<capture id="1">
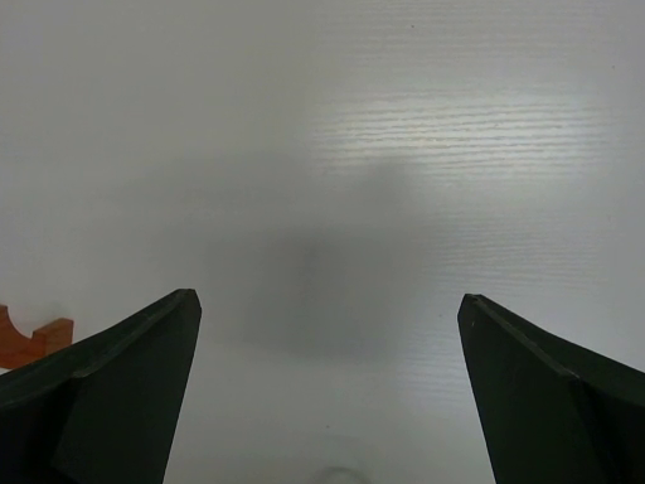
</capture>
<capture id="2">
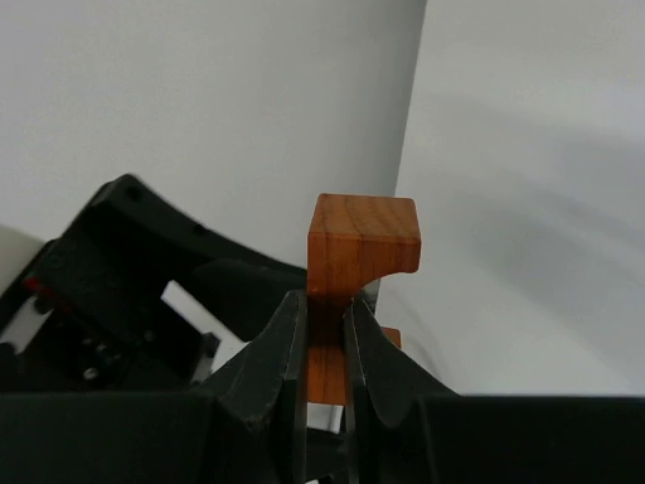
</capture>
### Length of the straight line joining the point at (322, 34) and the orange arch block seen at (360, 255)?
61.2 cm

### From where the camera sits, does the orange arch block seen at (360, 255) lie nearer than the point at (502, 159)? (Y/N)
Y

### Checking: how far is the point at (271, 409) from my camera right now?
6.6 cm

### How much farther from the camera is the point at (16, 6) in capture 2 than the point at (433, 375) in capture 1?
23.7 cm

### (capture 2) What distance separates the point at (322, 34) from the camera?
67.4 cm

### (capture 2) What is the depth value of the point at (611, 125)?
35.8 cm

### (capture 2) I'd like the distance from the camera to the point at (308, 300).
14.1 cm

